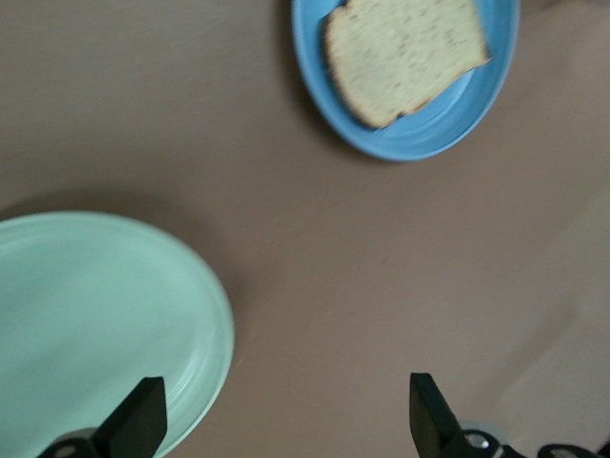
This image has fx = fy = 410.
The estimated depth of the bread slice at pixel (405, 37) from the camera is 30.3 centimetres.
The camera is separated from the blue plate at pixel (441, 128) by 34.3 centimetres.
Pixel (422, 333) sits 42.6 centimetres from the camera.
The distance from the camera to pixel (333, 148) is 32.5 centimetres.
